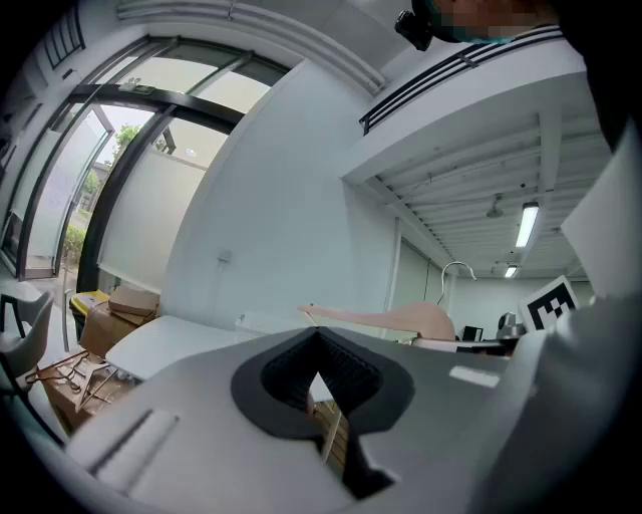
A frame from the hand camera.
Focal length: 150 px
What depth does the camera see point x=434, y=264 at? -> 3.35 m
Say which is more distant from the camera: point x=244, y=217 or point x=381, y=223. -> point x=381, y=223
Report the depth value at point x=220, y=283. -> 0.97 m
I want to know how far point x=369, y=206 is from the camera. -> 1.77 m
